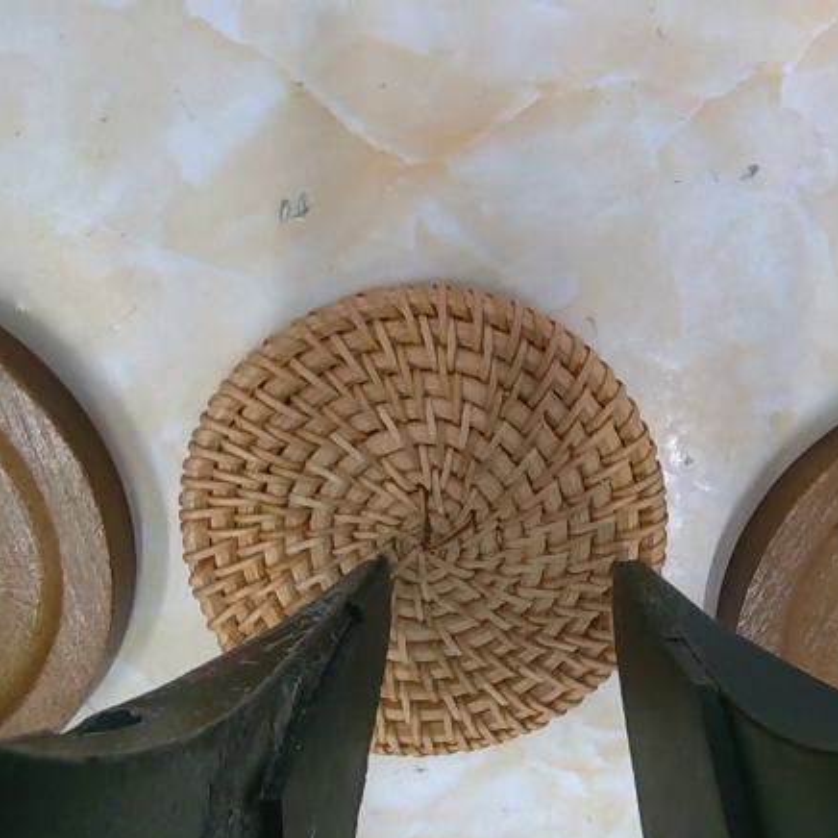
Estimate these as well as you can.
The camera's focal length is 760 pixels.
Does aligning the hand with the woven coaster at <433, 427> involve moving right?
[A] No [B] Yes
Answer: A
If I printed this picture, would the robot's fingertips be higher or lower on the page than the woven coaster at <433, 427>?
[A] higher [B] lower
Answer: B
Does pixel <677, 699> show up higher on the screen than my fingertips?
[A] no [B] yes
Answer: A
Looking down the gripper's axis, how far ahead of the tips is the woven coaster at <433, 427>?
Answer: 1.7 centimeters
